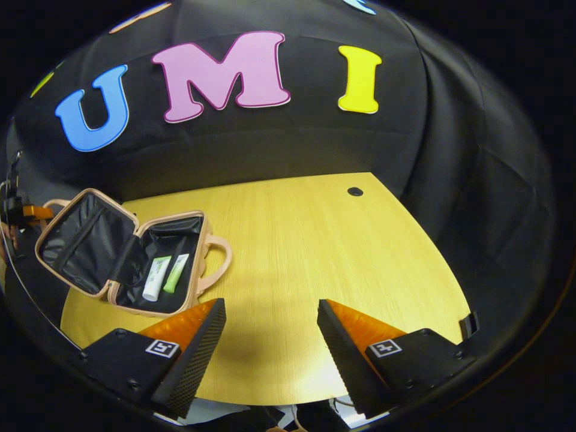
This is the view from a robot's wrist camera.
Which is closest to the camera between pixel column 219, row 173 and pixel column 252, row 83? Pixel column 252, row 83
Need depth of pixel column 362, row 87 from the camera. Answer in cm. 45.2 centimeters
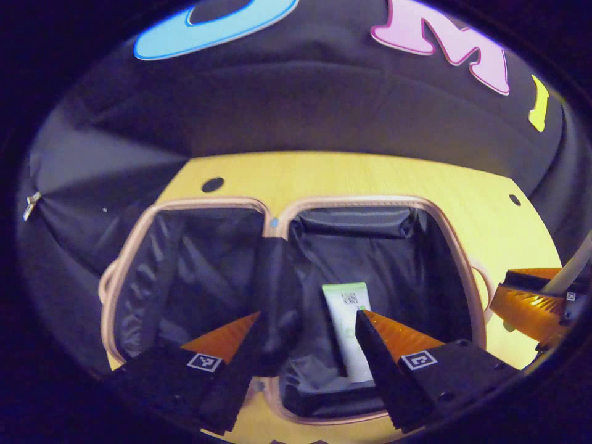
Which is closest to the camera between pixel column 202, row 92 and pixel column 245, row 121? Pixel column 202, row 92
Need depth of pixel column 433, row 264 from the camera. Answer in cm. 22.8 centimeters
